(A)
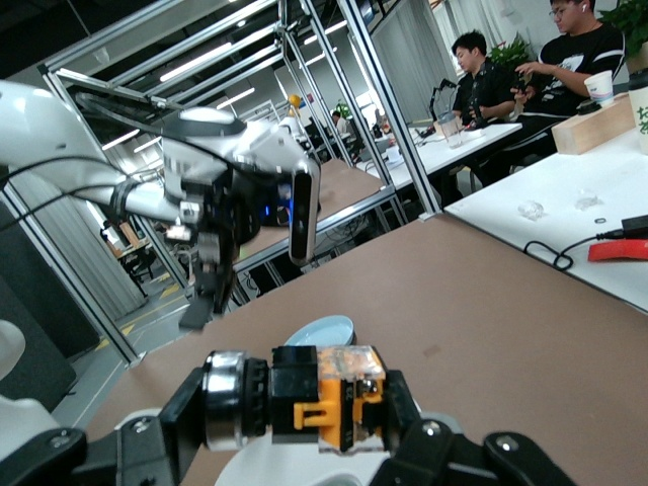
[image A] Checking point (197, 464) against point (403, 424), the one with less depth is point (403, 424).
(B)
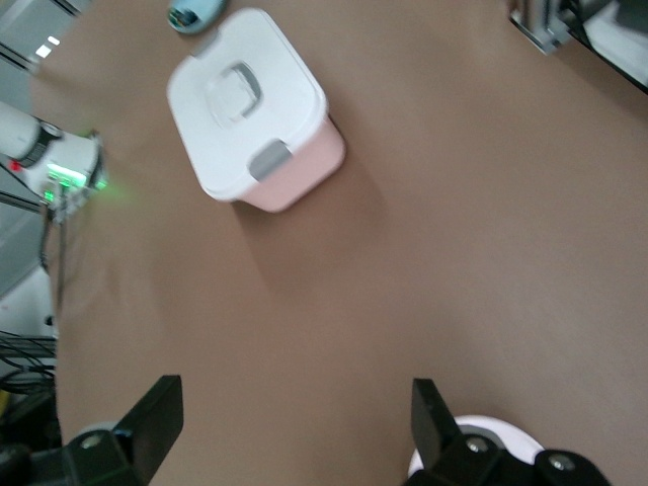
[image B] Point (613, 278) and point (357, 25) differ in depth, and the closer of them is point (613, 278).
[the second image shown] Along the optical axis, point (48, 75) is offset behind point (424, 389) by 122.1 centimetres.
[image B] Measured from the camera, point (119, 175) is 99.4 centimetres away.
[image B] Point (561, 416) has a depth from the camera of 45.9 centimetres.
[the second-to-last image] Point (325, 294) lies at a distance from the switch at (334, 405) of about 99.1 centimetres.
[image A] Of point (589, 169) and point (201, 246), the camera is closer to point (201, 246).
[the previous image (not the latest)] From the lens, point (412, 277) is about 96.8 centimetres away.
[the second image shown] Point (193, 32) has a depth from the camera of 101.7 centimetres.
